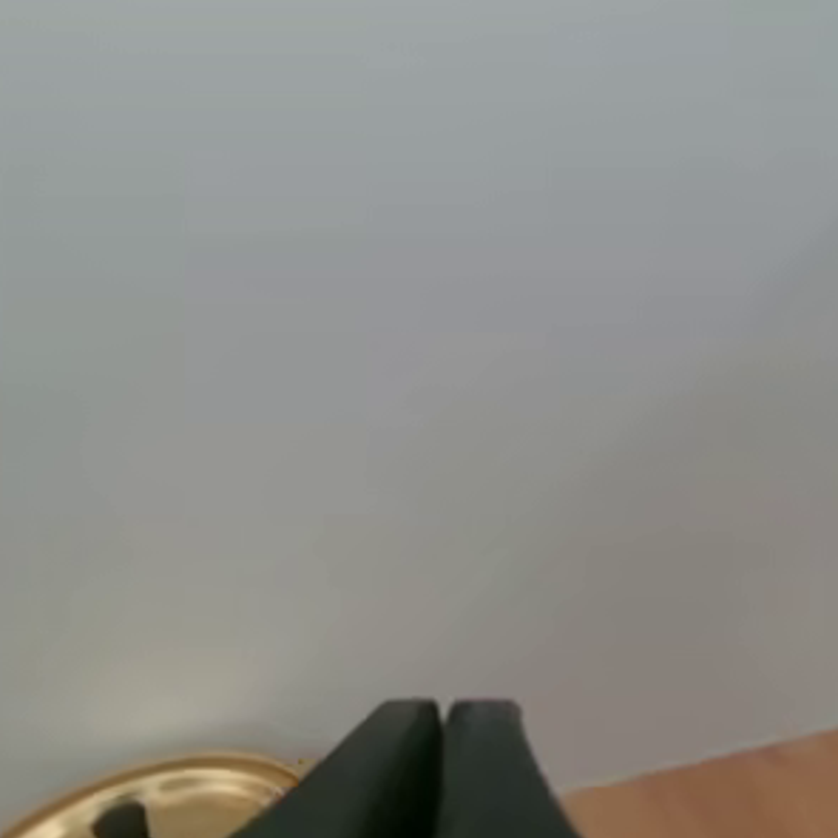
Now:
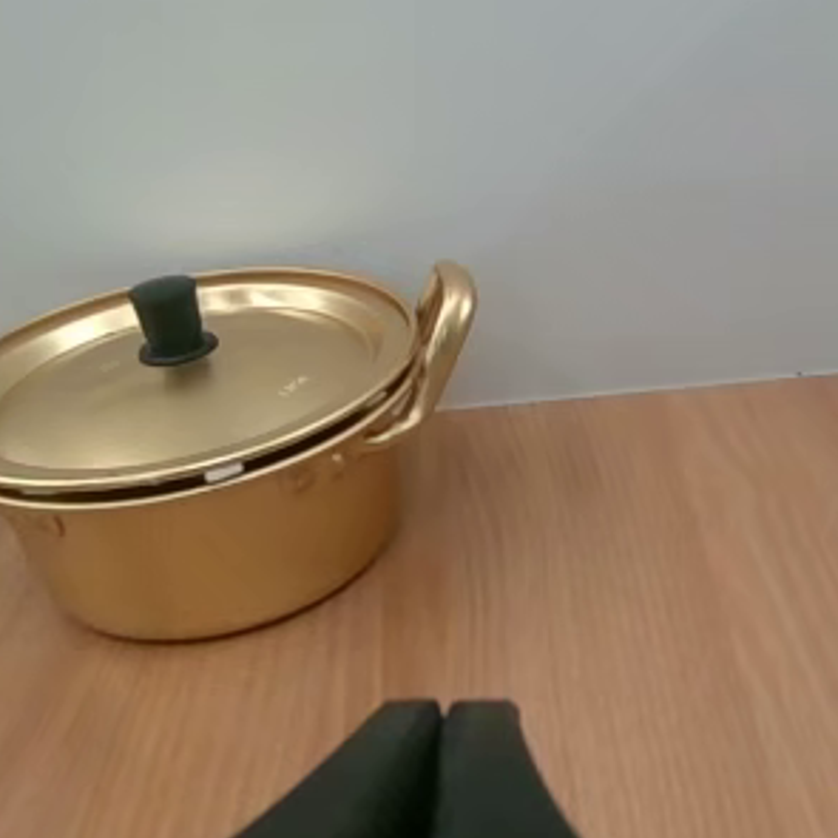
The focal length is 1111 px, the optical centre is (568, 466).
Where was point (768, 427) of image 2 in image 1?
[620, 833]
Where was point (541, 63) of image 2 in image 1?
[407, 572]
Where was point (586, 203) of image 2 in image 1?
[454, 665]
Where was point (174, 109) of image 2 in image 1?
[113, 638]
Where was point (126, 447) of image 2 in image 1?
out of view
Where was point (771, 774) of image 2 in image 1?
out of view
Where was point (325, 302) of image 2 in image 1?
[248, 786]
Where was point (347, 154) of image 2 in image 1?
[257, 654]
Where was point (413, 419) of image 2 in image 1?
out of view
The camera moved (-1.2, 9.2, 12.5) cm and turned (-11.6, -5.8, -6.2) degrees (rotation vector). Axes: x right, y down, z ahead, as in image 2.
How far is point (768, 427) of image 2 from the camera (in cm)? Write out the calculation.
Match in image 1: (620, 833)
Lens distortion: small
Corrected for the turn = (620, 833) rotated by (11.6, 5.8, 6.2) degrees = (702, 608)
Parallax in y = 608 - 427 = 181 px
Pixels from centre = 608 - 466 = 142 px
Depth = (focal length * move down - pixels from centre * move ahead) / parallax = (1111 * 9.2 - 142 * 12.5) / 181 = (10221.2 - 1775) / 181 = 8446.2 / 181 = 46.7 cm
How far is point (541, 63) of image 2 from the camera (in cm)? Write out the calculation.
Match in image 1: (407, 572)
Lens distortion: small
Corrected for the turn = (407, 572) rotated by (11.6, 5.8, 6.2) degrees = (522, 335)
Parallax in y = 335 - 63 = 272 px
Pixels from centre = 335 - 466 = -131 px
Depth = (focal length * move down - pixels from centre * move ahead) / parallax = (1111 * 9.2 - (-131) * 12.5) / 272 = (10221.2 - (-1637.5)) / 272 = 11858.7 / 272 = 43.6 cm
